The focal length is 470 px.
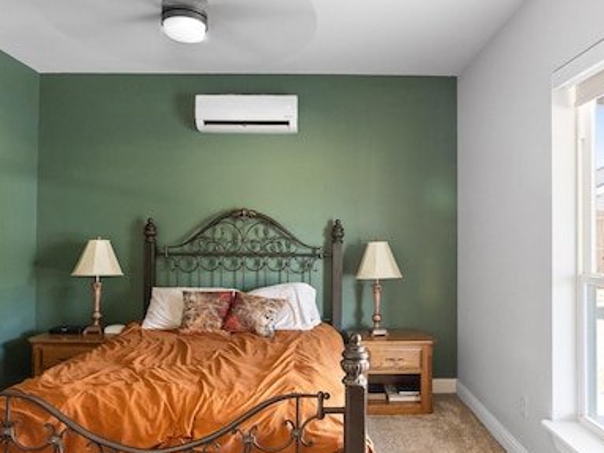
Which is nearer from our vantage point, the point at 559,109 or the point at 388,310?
the point at 559,109

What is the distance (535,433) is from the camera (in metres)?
2.48

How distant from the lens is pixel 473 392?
11.4ft

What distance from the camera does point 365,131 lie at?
12.9 ft

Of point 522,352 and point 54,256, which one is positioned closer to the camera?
point 522,352

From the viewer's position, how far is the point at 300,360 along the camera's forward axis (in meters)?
2.54

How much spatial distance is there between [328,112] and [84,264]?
2262 mm

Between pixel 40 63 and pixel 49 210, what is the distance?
1172mm

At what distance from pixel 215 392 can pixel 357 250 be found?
2120mm

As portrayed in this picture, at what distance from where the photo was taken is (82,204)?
401 centimetres

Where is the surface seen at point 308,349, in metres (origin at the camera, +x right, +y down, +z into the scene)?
(0.04, 0.73, 2.80)

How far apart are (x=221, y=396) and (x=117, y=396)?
1.36ft

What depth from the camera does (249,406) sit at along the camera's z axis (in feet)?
6.27

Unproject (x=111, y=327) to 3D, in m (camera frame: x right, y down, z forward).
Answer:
(-1.47, 0.78, 3.70)

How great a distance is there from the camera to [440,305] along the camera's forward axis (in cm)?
391

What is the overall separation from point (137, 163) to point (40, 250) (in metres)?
1.08

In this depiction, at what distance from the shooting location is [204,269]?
3932mm

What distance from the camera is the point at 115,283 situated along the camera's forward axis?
13.0 feet

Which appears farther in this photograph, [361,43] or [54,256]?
[54,256]

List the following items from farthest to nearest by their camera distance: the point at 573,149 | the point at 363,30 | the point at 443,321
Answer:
the point at 443,321
the point at 363,30
the point at 573,149

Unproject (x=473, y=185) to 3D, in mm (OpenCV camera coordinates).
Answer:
(1307, -310, 3520)

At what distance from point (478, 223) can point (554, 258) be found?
3.68 feet

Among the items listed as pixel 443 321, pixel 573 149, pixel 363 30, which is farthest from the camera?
pixel 443 321
